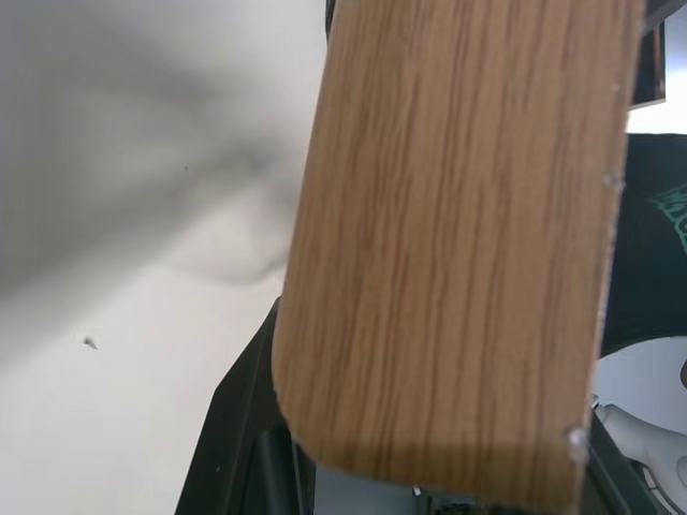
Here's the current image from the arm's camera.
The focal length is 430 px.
Prompt: Looking at this photo, is the surface at (239,416) or the surface at (144,285) farther from where the picture was taken? Reply in plain English.
Response: Probably the surface at (144,285).

Prompt: Give me the range from the camera to the surface at (250,444). Reply in plain English.
Response: Estimated at 6.3 centimeters.

Prompt: From the camera, how far is the surface at (599,450)? Reply in plain English.
Response: That's 6.7 centimeters.

Prompt: Can you tell if the surface at (281,308) is more than 10 centimeters away from the camera? Yes or no?
Response: no

